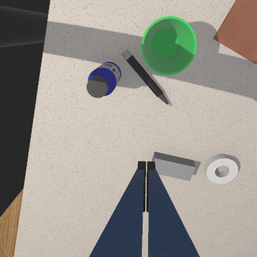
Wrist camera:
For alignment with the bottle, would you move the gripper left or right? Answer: Left.
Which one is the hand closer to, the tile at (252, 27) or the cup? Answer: The cup.
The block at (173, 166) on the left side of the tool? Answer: No.
